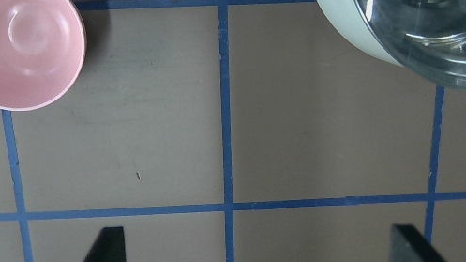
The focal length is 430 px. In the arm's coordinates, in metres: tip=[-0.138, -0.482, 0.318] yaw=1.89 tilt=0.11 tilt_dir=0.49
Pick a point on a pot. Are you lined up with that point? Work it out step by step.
Pot: at (350, 32)
Going straight down, the gripper lands at: (227, 72)
Error right in the picture ≈ 0.107 m
Error up in the picture ≈ 0.049 m
Picture right, in the arm's axes = (cos(yaw), sin(yaw)) = (cos(1.89), sin(1.89)) = (-0.314, 0.949)
Picture up, in the arm's axes = (-sin(yaw), cos(yaw)) = (-0.949, -0.314)
Move = error right × picture right + error up × picture up = 0.107 × (-0.314, 0.949) + 0.049 × (-0.949, -0.314) = (-0.080, 0.086) m
New position = tip + move = (-0.138, -0.482) + (-0.080, 0.086) = (-0.218, -0.396) m
Length of the move = √((-0.080)² + 0.086²) = 0.117 m
Lined up (within 0.02 m)? 0.117 ≥ 0.02, so no
